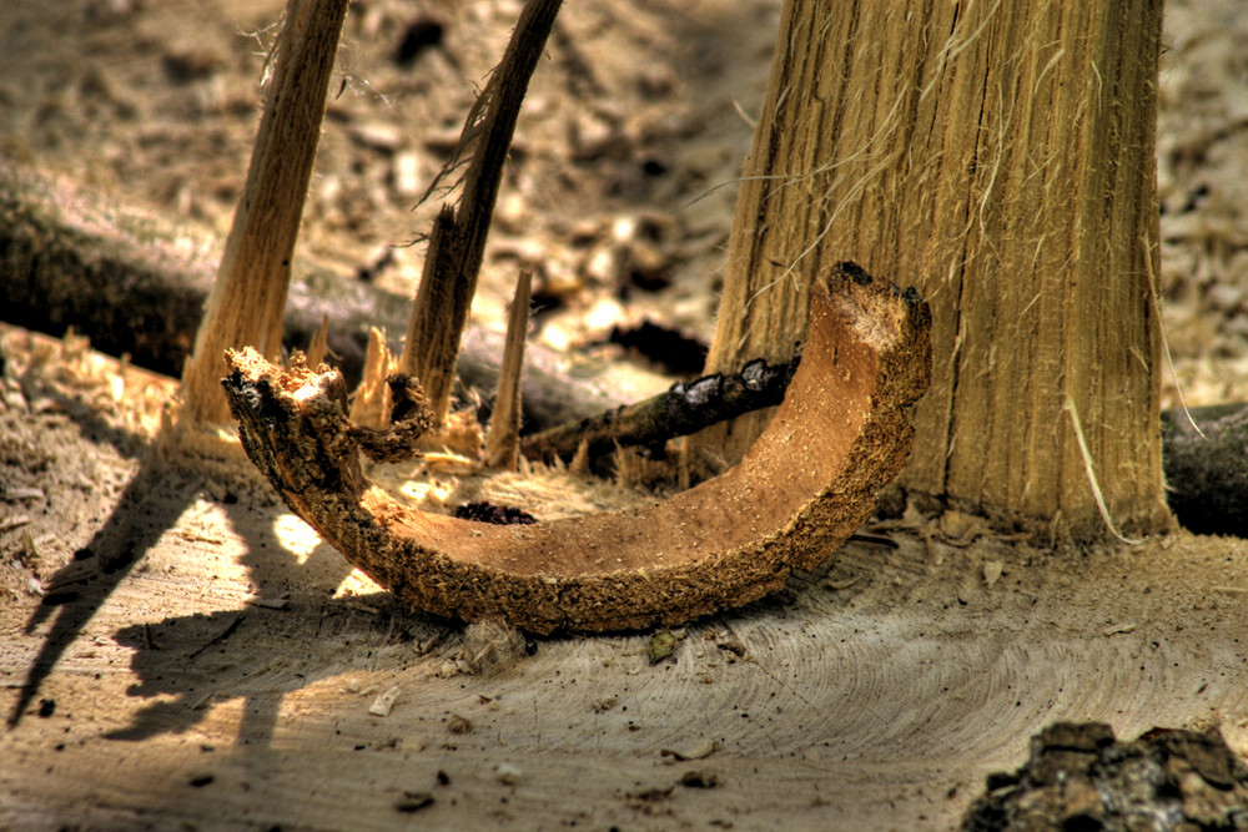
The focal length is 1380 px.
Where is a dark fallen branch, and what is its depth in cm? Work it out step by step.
Pixel: (668, 413)
Edge pixels: (526, 455), (793, 373)
Apparent size = sqrt((793 - 526)**2 + (455 - 373)**2) = 279 px
Physical size ~ 6.0 cm
Depth = focal length * physical size / apparent size = 1380 * 6.0 / 279 = 29.7 cm
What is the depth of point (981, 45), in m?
0.261
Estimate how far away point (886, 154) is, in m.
0.269
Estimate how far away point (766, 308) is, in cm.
29.0
